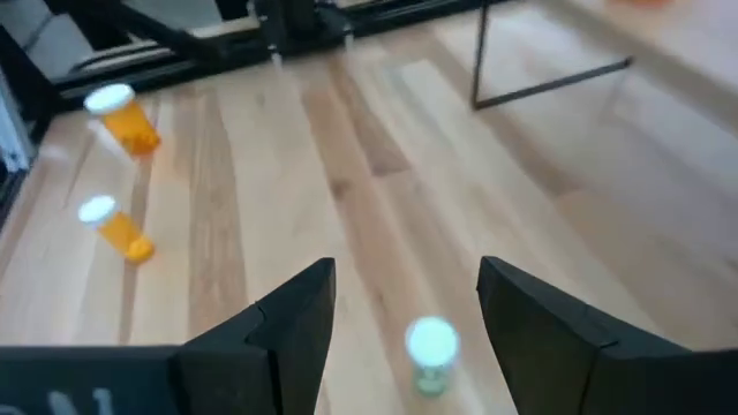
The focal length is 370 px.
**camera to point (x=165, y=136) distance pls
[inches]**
I'd estimate 17.5 in.

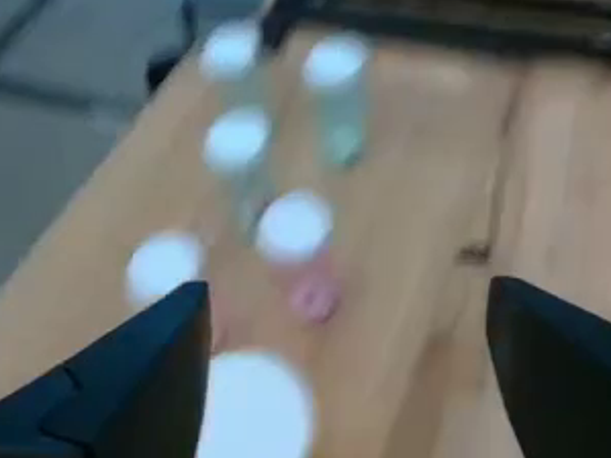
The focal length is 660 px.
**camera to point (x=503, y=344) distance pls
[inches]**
I'd estimate 4.0 in.

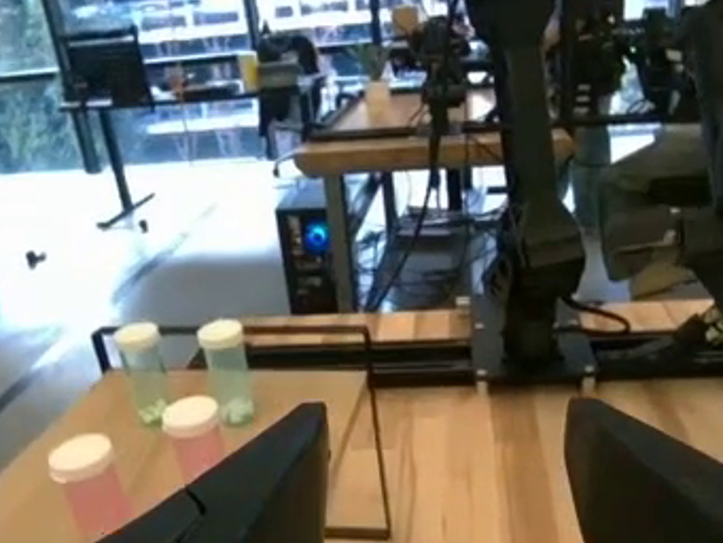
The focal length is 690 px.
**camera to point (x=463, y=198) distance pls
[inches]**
I'd estimate 132.5 in.

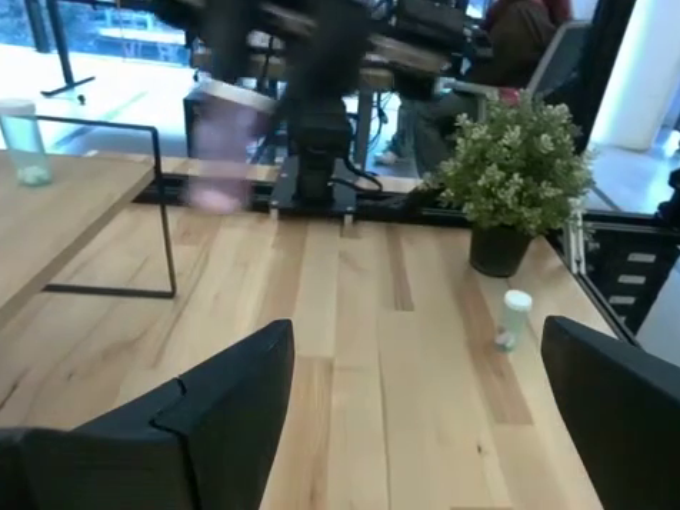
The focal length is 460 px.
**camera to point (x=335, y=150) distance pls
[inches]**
I'd estimate 26.1 in.

